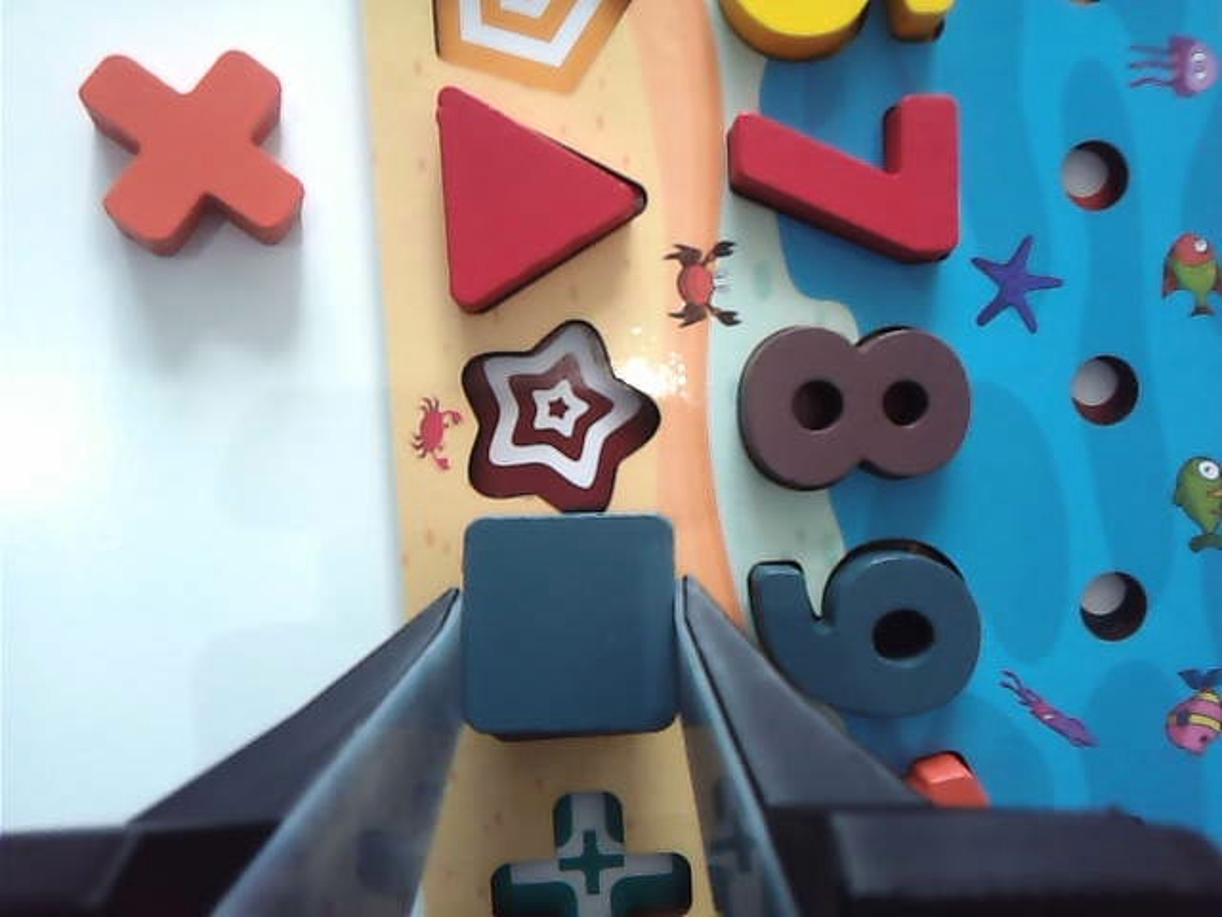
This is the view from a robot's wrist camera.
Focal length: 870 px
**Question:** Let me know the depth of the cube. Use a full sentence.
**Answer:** The distance from the camera to the cube comes out to 114 millimetres.

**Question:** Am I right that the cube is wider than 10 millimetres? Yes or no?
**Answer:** Yes.

